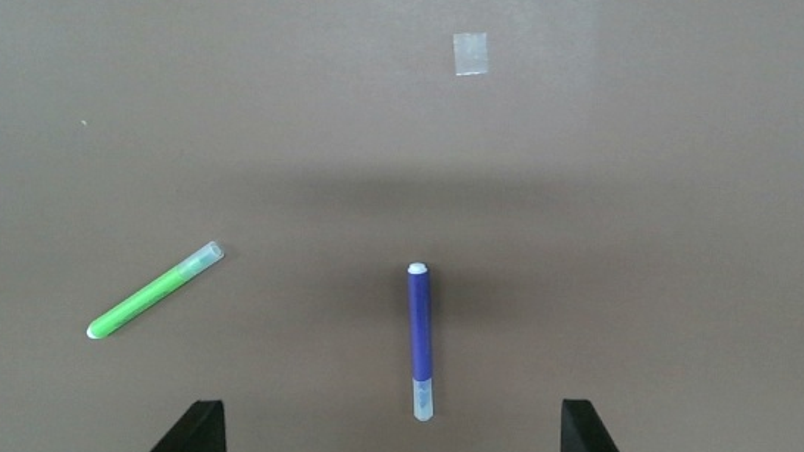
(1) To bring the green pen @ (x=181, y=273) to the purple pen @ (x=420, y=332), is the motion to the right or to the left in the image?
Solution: right
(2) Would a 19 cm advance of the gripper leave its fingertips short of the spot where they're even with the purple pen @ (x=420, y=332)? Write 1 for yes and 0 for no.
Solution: 1
